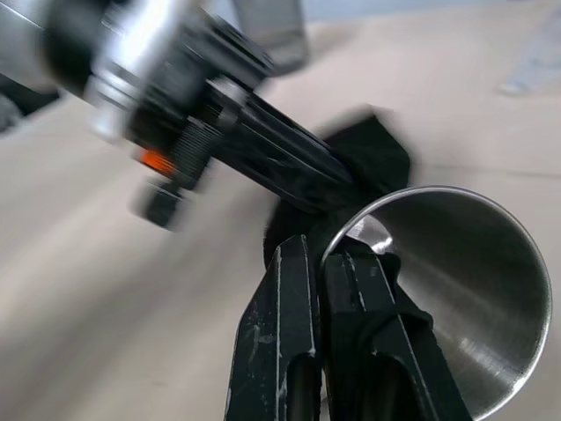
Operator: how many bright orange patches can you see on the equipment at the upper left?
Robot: there's just one orange patch.
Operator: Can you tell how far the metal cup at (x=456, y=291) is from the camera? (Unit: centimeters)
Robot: 11.0
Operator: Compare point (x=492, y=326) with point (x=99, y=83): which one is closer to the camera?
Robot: point (x=492, y=326)
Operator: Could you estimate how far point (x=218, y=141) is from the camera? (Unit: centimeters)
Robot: 12.6
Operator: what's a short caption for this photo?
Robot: two robot grippers at work over a table
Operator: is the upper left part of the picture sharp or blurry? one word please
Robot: blurry
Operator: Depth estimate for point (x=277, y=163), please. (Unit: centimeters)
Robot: 13.7
